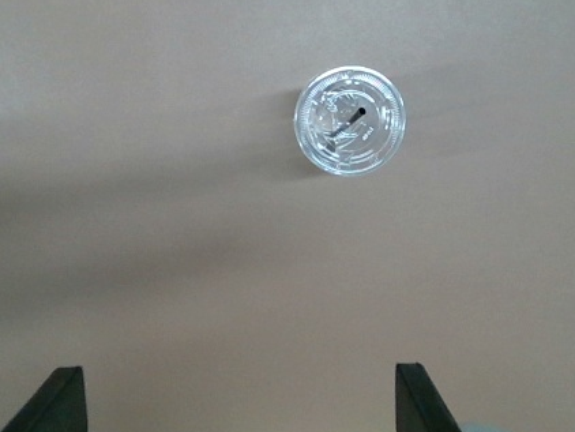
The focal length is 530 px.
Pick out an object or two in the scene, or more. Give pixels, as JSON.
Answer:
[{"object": "clear cup", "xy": [349, 120]}]

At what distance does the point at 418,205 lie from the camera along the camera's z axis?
2.065 feet

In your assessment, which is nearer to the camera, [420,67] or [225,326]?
[420,67]

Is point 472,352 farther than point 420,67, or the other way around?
point 472,352

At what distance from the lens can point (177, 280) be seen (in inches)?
25.63

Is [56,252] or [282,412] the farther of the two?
[282,412]

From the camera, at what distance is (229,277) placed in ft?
2.136

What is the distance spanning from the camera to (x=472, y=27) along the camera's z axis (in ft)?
1.891

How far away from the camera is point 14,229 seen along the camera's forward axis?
0.632 metres

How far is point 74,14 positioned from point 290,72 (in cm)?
25.0

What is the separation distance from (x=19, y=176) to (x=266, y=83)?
313mm

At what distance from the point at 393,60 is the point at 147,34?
27.6 centimetres

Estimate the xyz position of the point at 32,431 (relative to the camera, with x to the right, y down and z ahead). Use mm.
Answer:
(-57, 48, 118)

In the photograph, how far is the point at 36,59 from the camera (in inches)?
22.80

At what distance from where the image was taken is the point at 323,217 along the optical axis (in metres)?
0.632

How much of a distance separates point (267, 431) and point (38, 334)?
320mm

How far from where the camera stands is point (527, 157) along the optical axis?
616 mm

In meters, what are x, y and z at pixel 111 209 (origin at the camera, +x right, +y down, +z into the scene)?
(-0.211, -0.009, 0.627)
